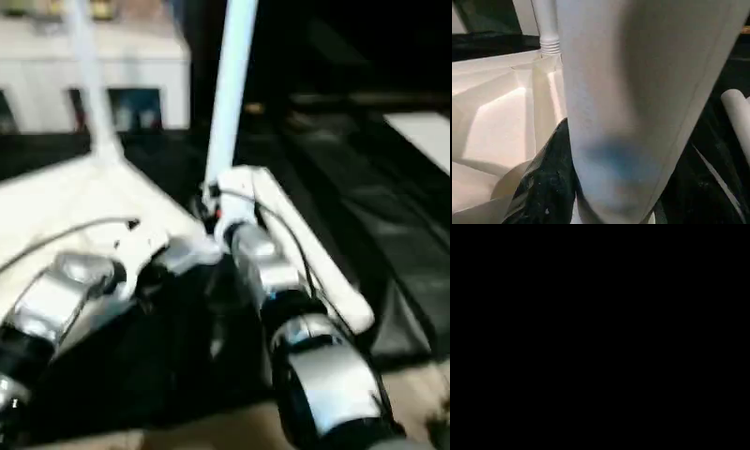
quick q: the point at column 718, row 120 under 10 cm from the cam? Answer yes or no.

no

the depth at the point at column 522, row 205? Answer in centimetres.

about 5.2 cm

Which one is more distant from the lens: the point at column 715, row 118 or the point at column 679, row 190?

the point at column 715, row 118

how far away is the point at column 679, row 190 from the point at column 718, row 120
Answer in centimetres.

about 23.8 cm

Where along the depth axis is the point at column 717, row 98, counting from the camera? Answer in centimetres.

about 29.7 cm

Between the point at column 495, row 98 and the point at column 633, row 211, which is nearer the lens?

the point at column 633, row 211

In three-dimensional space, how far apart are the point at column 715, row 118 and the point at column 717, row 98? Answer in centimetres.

about 5.6 cm

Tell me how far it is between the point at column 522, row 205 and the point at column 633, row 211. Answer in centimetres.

about 4.3 cm

